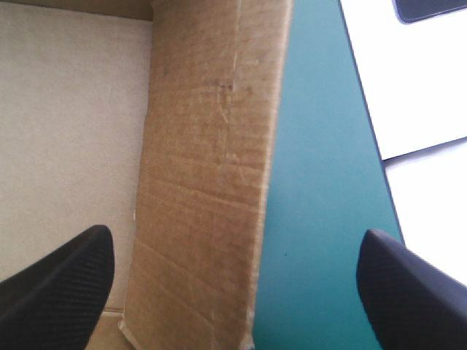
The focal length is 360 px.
Q: What planar nudge makes the fingers point straight at the box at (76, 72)? A rough figure will do. Spell it out.
A: left ten centimetres and up four centimetres
Q: distance from camera to the box? A rough figure will do. Spell it out.
A: twenty-two centimetres
